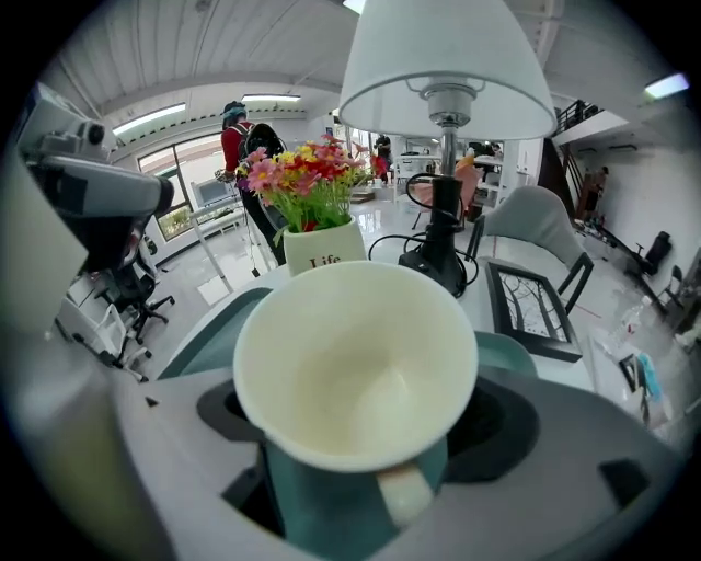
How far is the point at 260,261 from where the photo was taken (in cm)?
195.2

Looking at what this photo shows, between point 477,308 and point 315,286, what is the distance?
18.5 centimetres

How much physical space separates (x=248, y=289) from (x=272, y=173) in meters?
0.185

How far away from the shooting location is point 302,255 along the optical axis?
21.1 centimetres

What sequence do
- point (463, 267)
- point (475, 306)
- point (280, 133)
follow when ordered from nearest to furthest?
point (475, 306) → point (463, 267) → point (280, 133)

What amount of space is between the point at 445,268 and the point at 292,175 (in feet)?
0.652

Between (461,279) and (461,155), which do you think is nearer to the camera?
(461,279)

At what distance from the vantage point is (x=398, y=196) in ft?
10.283

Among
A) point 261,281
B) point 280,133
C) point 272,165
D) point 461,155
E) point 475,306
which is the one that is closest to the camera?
point 272,165

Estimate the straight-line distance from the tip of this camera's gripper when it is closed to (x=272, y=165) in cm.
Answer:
17.0

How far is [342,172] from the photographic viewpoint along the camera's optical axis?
17.2 centimetres

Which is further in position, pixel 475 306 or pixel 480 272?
pixel 480 272

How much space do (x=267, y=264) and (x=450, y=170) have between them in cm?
205.2

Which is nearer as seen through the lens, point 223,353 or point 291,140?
point 223,353

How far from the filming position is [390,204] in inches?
138.73

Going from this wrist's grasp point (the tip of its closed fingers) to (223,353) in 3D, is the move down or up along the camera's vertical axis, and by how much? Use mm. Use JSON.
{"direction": "down", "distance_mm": 27}

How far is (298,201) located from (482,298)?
0.844 feet

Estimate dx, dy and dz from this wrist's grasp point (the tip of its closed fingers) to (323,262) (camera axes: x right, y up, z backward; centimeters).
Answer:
(-3.3, 7.5, -10.7)

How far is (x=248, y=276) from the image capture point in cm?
168.6

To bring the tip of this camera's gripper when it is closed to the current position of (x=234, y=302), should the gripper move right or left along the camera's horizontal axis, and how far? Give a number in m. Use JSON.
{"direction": "left", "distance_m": 0.154}

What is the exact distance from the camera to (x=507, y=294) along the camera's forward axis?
16.8 cm

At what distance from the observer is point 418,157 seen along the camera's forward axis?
248.2 centimetres

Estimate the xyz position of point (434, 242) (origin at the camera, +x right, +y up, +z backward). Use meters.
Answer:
(0.100, 0.046, -0.193)

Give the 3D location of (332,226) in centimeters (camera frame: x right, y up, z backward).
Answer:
(-2.9, 7.0, -21.2)

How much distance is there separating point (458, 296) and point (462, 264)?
52 millimetres

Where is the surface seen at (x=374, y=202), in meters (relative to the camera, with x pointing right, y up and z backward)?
(0.479, 1.864, -3.775)

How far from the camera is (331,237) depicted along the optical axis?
8.02 inches
